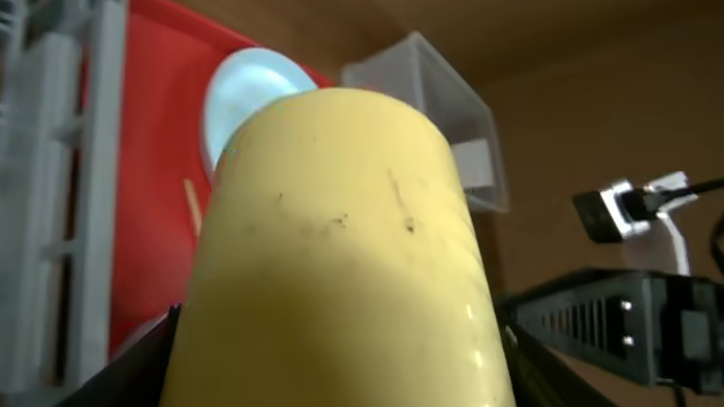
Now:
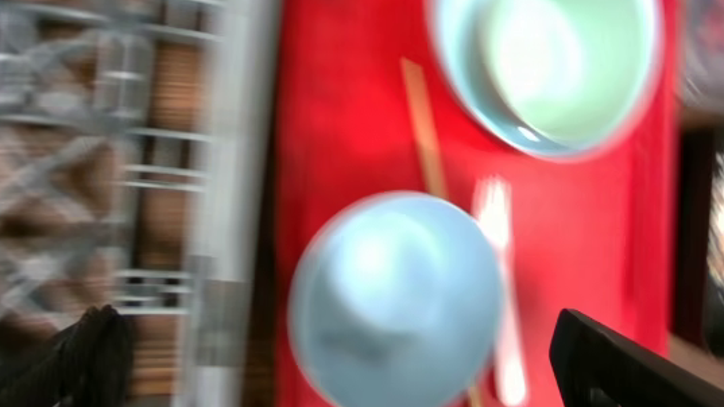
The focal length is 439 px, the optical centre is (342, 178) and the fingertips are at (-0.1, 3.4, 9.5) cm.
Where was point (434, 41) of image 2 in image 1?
[206, 157]
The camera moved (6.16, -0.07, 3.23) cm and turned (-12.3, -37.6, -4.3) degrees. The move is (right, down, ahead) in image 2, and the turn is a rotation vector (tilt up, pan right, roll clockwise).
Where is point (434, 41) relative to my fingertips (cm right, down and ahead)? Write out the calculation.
In image 1: (206, 157)
Lens distortion: small
With the camera's turn undone = (206, 157) rotated by (12.3, 37.6, 4.3) degrees = (513, 56)
Shift in x = 513 − 434 = 79 px
Pixels from centre = 513 − 342 = 171 px
Depth = (focal length × move right − pixels from centre × move ahead) / shift = (439 × 6.16 − 171 × 3.23) / 79 = (2704.24 − 552.33) / 79 = 2151.91 / 79 = 27.2 cm
Right of the camera = (x − centre x) × depth / focal length = (434 − 342) × 27.2 / 439 = 5.7 cm
Down from the camera = (y − centre y) × depth / focal length = (41 − 178) × 27.2 / 439 = -8.5 cm
Offset = (right, down, depth) − fingertips = (5.7, -8.5, 27.2) − (-0.1, 3.4, 9.5) = (5.8, -11.9, 17.7) cm
Is that point where the fingertips would close? no
